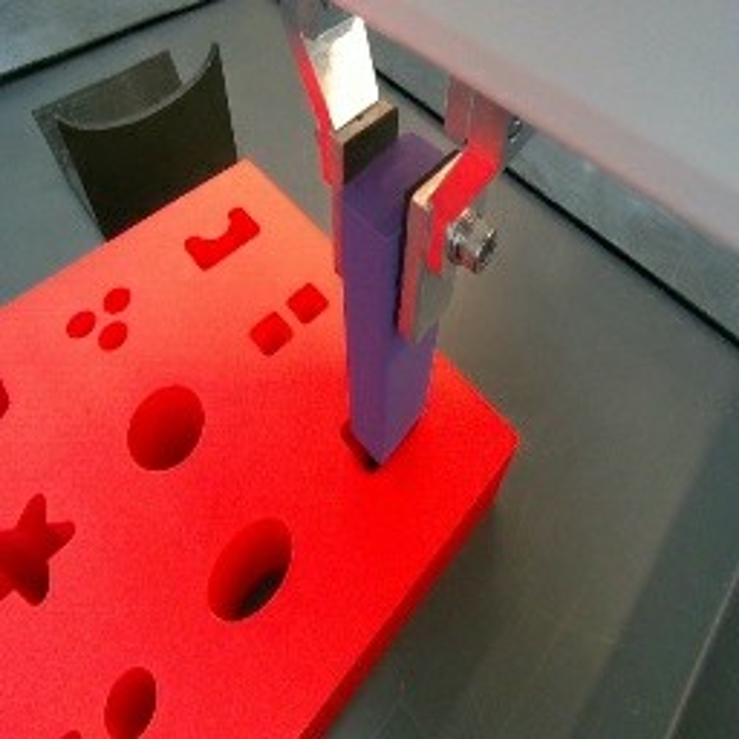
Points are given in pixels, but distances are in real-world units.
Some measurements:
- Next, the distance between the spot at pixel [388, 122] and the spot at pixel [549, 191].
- about 11.2 inches
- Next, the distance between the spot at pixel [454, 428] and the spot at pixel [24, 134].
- about 17.2 inches
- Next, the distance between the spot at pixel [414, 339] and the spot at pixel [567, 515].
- about 6.4 inches
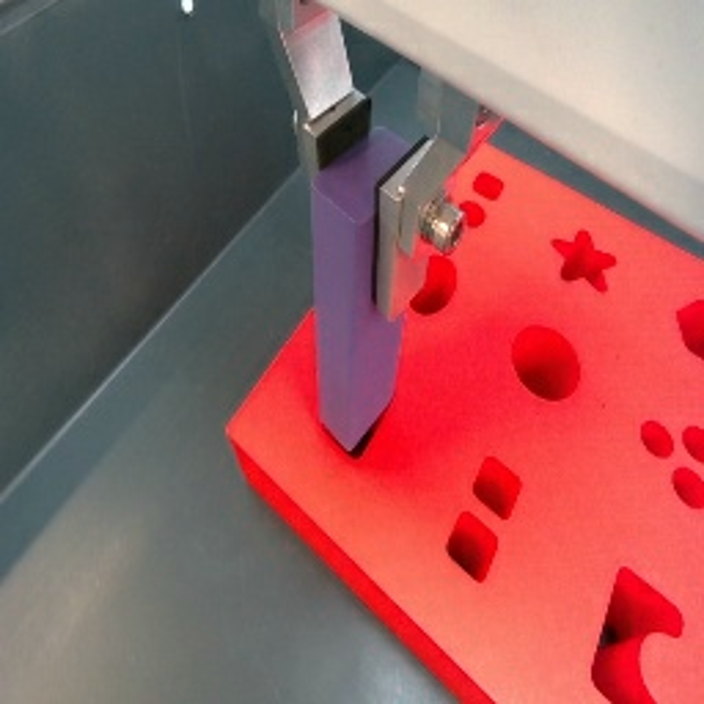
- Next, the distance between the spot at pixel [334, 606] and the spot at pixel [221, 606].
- about 2.3 inches
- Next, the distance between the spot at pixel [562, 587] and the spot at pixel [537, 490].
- about 1.2 inches
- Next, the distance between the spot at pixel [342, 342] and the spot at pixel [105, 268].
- about 7.3 inches
